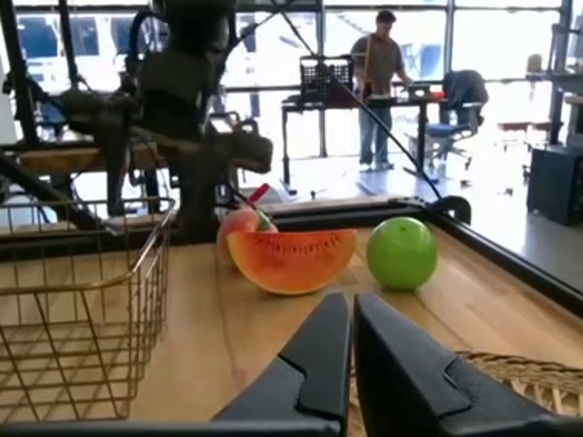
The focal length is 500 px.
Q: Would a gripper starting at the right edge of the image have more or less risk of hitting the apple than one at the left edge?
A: more
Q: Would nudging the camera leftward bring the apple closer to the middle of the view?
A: no
